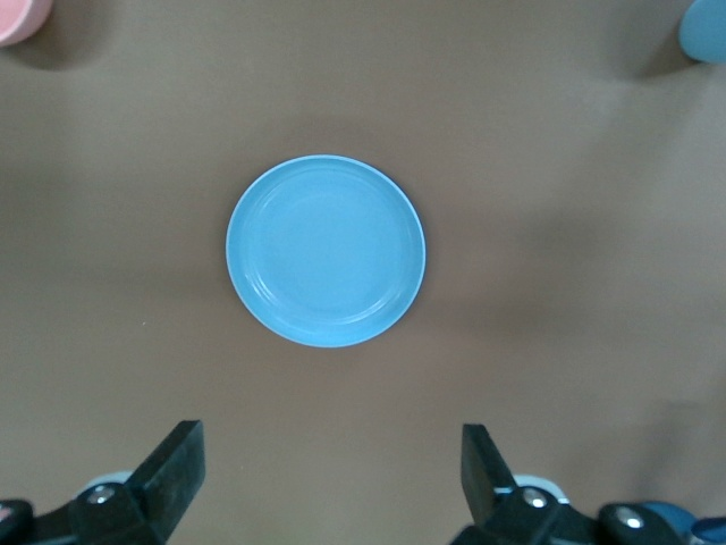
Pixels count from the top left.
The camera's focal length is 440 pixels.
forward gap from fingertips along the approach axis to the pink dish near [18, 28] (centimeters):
22.3
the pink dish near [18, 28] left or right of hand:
left
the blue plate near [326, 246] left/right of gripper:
left
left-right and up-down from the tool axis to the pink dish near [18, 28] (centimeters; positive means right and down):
-26.9, -23.5
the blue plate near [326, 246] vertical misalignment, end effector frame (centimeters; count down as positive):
-5.4
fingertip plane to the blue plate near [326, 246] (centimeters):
30.0
